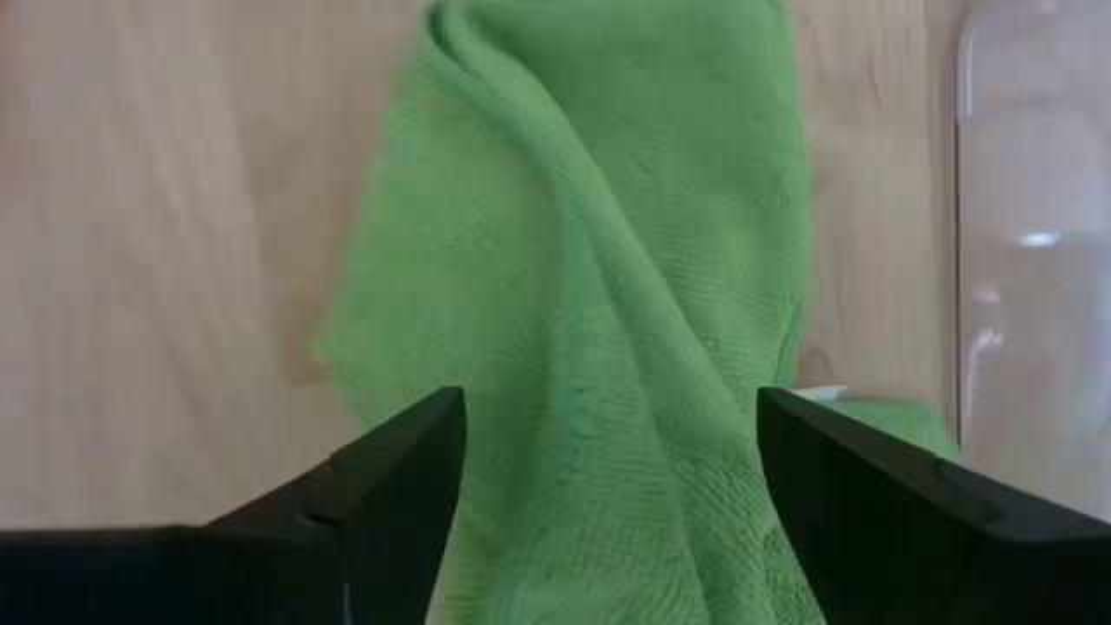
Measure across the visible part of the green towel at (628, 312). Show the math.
Actual size ≈ 12.8 cm
Edge pixels: (327, 312), (801, 312)
Size in pixels = 801 − 327 = 474 px
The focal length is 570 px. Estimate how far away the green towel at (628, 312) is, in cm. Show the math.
Depth = focal length × actual size ÷ size in pixels = 570 × 12.8 ÷ 474 = 15.4 cm
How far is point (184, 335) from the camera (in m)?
0.137
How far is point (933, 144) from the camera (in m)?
0.161
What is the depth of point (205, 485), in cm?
14.2
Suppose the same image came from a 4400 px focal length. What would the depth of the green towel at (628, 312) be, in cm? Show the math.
Depth = focal length × actual size ÷ size in pixels = 4400 × 12.8 ÷ 474 = 118.8 cm
